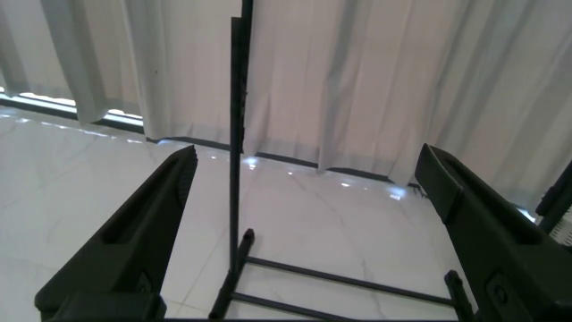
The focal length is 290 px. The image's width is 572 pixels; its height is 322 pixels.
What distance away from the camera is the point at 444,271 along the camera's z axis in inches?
40.51

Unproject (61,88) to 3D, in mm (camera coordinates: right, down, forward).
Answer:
(-1261, -417, 1612)

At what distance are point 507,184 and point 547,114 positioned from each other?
0.360m

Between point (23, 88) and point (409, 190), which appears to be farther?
point (23, 88)

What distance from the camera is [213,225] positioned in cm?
109.9

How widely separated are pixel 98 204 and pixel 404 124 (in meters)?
1.369

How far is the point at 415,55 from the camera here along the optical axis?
121.6cm

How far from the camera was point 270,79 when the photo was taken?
1394 mm

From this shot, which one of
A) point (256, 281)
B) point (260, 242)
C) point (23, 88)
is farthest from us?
point (23, 88)

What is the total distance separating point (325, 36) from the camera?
48.90 inches

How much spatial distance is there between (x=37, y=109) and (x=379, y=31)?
1.907 meters

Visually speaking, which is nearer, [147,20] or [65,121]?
[147,20]

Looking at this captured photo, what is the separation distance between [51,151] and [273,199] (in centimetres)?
110.9

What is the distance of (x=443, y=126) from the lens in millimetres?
1283

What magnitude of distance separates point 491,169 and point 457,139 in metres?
0.273

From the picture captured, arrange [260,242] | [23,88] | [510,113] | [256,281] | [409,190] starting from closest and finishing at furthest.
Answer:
[256,281], [260,242], [510,113], [409,190], [23,88]

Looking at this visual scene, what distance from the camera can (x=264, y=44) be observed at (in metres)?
1.299

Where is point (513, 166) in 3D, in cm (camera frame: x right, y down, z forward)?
(105.2, 1.8, 132.0)

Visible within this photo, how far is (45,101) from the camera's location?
5.461 feet

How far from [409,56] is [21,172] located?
173.5 cm

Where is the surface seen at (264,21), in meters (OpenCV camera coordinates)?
(-0.085, -0.612, 1.244)

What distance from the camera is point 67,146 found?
143.6 cm

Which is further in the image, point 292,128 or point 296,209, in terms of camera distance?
point 292,128
